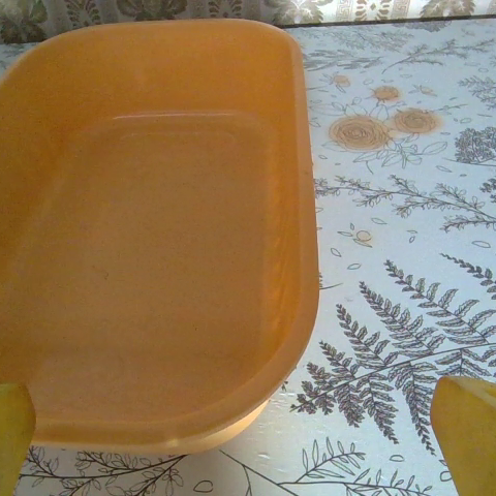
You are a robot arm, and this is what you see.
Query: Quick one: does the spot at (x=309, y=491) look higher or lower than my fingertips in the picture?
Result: Lower
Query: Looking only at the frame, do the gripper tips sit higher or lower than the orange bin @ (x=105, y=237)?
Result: Lower
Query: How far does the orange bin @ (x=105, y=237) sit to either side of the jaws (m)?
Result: Left by 0.067 m
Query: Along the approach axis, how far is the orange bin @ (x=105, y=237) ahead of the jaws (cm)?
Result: Roughly 13.4 cm
